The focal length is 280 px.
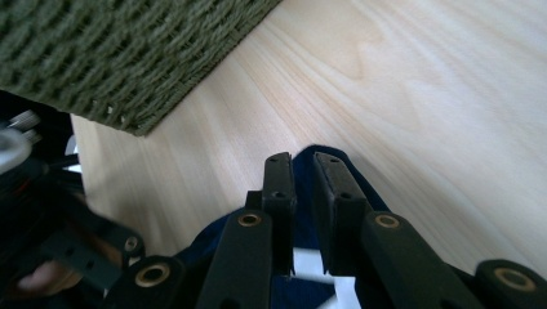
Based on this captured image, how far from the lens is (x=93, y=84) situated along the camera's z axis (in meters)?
0.18

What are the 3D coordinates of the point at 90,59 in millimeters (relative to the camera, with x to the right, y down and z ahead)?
(-109, -58, 167)

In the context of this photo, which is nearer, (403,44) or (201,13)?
(403,44)

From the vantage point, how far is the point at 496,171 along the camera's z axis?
0.11m

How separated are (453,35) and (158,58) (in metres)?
0.17

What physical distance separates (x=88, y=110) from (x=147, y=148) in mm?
51

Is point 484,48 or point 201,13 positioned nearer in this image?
point 484,48

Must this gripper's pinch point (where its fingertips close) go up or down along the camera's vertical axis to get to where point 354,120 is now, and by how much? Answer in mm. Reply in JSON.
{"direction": "up", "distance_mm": 27}

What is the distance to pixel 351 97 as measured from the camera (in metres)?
0.15

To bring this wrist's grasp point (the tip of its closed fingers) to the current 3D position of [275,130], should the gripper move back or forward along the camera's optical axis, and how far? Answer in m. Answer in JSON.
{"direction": "forward", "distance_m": 0.058}

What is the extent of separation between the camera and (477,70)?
124mm

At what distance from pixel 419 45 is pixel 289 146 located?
0.08m

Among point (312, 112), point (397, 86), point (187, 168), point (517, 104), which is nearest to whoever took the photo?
point (517, 104)

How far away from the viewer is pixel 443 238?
0.12 meters

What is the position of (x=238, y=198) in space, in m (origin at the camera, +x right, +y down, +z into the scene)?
(-0.021, 0.027, 0.171)

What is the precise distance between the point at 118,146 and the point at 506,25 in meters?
0.28

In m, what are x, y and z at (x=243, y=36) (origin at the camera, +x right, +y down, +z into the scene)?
(-0.021, -0.085, 0.200)

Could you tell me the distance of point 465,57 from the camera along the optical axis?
0.13 metres

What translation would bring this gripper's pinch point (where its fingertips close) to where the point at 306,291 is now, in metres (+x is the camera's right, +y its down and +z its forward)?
(0.005, 0.048, 0.002)

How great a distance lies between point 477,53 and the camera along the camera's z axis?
4.95 inches

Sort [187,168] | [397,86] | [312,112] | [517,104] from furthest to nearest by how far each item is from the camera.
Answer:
[187,168] > [312,112] > [397,86] > [517,104]

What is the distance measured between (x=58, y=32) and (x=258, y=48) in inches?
4.51

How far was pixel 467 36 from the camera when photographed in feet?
0.42

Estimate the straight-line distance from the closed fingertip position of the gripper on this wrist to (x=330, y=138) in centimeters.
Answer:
4.8

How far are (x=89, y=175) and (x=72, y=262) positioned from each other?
0.553 ft

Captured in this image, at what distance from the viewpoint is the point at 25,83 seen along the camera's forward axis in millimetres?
160

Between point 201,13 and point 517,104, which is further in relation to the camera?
point 201,13
